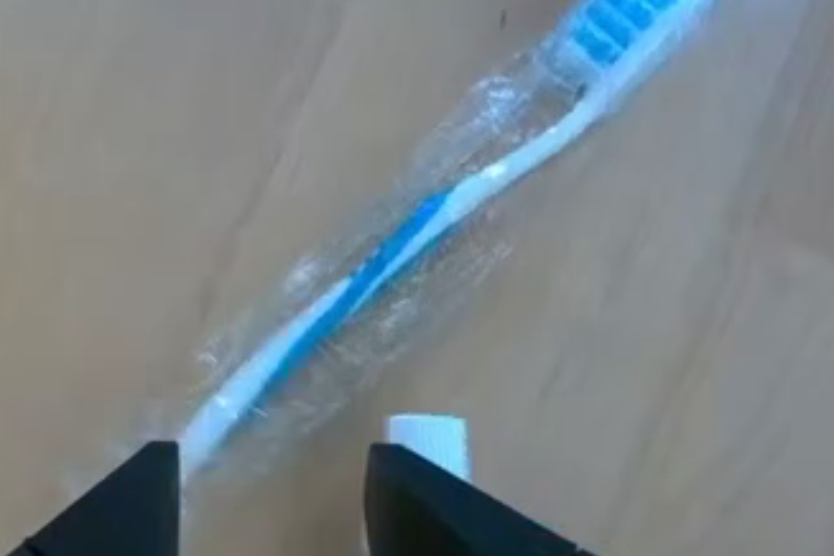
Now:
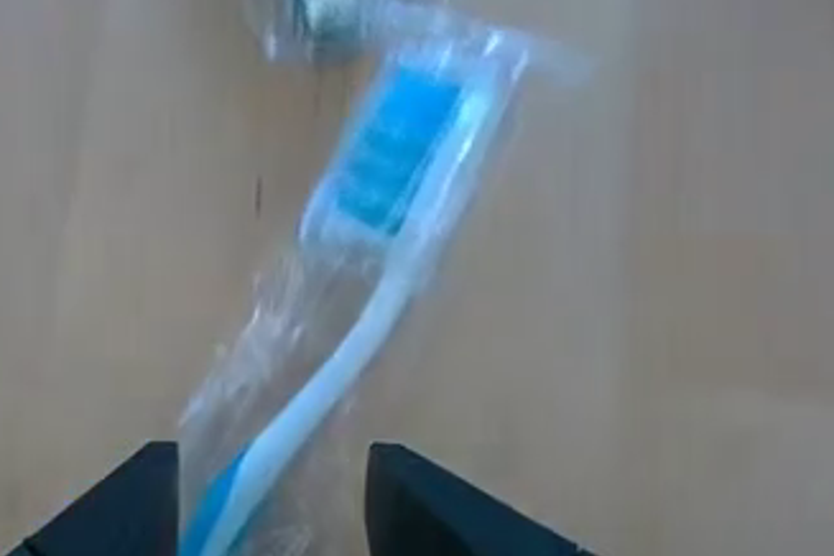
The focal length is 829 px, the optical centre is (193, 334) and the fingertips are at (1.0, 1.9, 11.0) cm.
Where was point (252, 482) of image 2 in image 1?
[455, 208]
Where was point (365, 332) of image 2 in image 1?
[561, 131]
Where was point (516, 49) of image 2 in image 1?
out of view
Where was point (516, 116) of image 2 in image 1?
[720, 9]
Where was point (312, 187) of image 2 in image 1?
[553, 21]
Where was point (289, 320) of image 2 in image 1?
[509, 108]
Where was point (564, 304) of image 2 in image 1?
[707, 151]
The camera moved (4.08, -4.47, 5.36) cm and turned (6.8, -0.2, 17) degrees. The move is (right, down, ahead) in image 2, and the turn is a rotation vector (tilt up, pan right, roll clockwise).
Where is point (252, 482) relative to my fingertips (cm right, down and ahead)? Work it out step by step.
In image 1: (455, 208)
Lens distortion: small
With the camera's turn undone = (455, 208) rotated by (-6.8, 0.2, -17) degrees = (421, 236)
Disparity in y = 236 - 482 = -246 px
Pixels from centre = 236 - 334 = -98 px
Depth = (focal length * move down - pixels from centre * move ahead) / disparity = (829 * (-4.47) - (-98) * 5.36) / (-246) = (-3705.63 - (-525.28)) / (-246) = -3180.35 / (-246) = 12.9 cm
Right of the camera = (x - centre x) * depth / focal length = (252 - 193) * 12.9 / 829 = 0.9 cm
Down from the camera = (y - centre y) * depth / focal length = (482 - 334) * 12.9 / 829 = 2.3 cm
From the fingertips = (right, down, depth) - fingertips = (0.9, 2.3, 12.9) - (1.0, 1.9, 11.0) = (-0.1, 0.4, 1.9) cm
If I closed now, would that point be between the fingertips? no
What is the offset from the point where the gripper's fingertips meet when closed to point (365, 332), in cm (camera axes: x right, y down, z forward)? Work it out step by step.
In image 1: (561, 131)
Lens distortion: small
With the camera's turn undone = (561, 131) rotated by (-6.8, 0.2, -17) degrees = (495, 136)
Disparity in y = 136 - 332 = -196 px
Pixels from centre = 136 - 334 = -198 px
Depth = (focal length * move down - pixels from centre * move ahead) / disparity = (829 * (-4.47) - (-198) * 5.36) / (-196) = (-3705.63 - (-1061.28)) / (-196) = -2644.35 / (-196) = 13.5 cm
Right of the camera = (x - centre x) * depth / focal length = (365 - 193) * 13.5 / 829 = 2.8 cm
Down from the camera = (y - centre y) * depth / focal length = (332 - 334) * 13.5 / 829 = 0.0 cm
From the fingertips = (right, down, depth) - fingertips = (2.8, 0.0, 13.5) - (1.0, 1.9, 11.0) = (1.8, -1.9, 2.5) cm
If I closed now, would that point be between the fingertips? no
